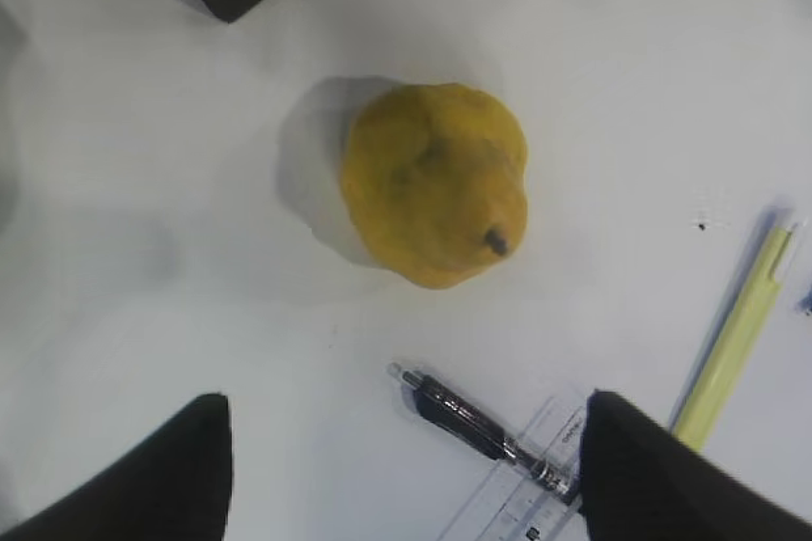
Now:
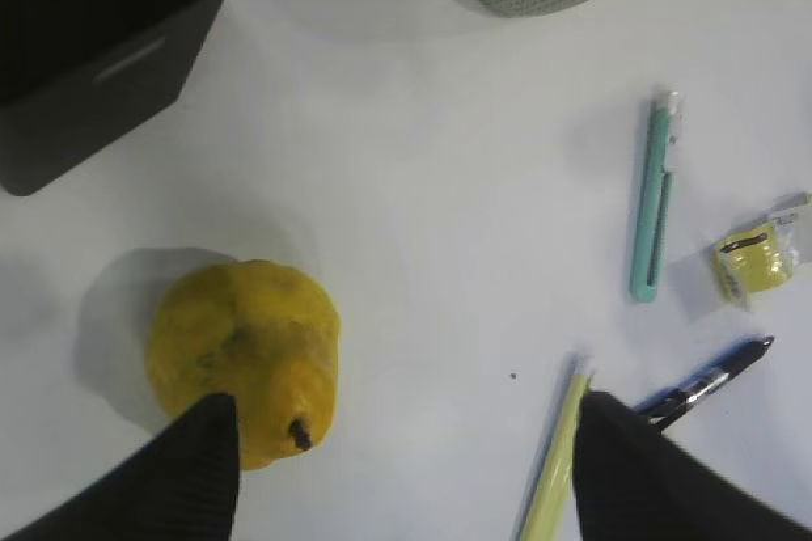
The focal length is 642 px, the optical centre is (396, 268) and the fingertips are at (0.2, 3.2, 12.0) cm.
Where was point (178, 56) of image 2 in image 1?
out of view
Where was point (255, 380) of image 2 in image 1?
[449, 192]
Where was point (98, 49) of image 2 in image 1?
out of view
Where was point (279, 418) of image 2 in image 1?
[476, 225]
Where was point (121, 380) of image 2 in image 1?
[316, 202]
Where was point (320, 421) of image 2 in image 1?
[514, 232]
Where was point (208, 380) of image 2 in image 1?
[403, 194]
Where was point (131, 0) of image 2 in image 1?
out of view
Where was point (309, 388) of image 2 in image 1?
[504, 200]
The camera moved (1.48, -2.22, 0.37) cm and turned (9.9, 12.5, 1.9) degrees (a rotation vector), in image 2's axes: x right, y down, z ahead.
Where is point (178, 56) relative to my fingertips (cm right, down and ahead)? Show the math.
In image 1: out of view, so can't triangulate
Depth by eye ≈ 19.4 cm
Right of the camera = (x - centre x) * depth / focal length = (178 - 396) * 19.4 / 642 = -6.6 cm
Down from the camera = (y - centre y) * depth / focal length = (56 - 268) * 19.4 / 642 = -6.4 cm
From the fingertips = (right, down, depth) - fingertips = (-6.6, -6.4, 19.4) - (0.2, 3.2, 12.0) = (-6.8, -9.6, 7.4) cm
Between the fingers? no
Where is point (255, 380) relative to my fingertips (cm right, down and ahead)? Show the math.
In image 1: (449, 192)
Lens distortion: small
With the camera's turn undone = (449, 192) rotated by (-9.9, -12.5, -1.9) degrees = (307, 304)
Parallax in y = 304 - 380 = -76 px
Pixels from centre = 304 - 268 = 36 px
Depth = (focal length * move down - pixels from centre * move ahead) / parallax = (642 * (-2.22) - 36 * 0.37) / (-76) = (-1425.24 - 13.32) / (-76) = -1438.56 / (-76) = 18.9 cm
Right of the camera = (x - centre x) * depth / focal length = (255 - 396) * 18.9 / 642 = -4.2 cm
Down from the camera = (y - centre y) * depth / focal length = (380 - 268) * 18.9 / 642 = 3.3 cm
From the fingertips = (right, down, depth) - fingertips = (-4.2, 3.3, 18.9) - (0.2, 3.2, 12.0) = (-4.4, 0.1, 6.9) cm
Between the fingers? no
